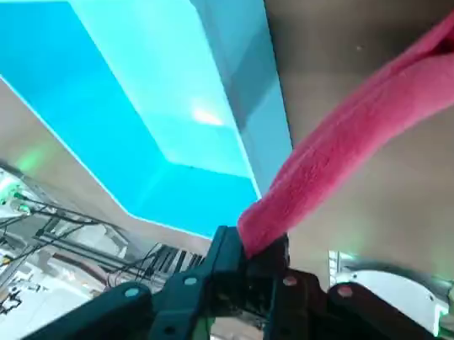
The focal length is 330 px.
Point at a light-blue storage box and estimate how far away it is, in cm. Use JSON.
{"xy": [151, 96], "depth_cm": 40.9}
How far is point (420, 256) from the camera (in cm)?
47.2
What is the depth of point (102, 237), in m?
1.039
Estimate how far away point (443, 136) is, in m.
0.299
